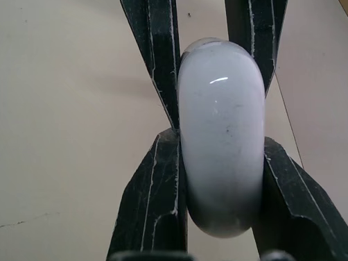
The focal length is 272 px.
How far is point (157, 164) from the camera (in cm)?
6.7
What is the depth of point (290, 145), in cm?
23.0
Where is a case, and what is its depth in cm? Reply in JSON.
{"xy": [222, 140], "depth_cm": 6.3}
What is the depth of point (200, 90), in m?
0.065
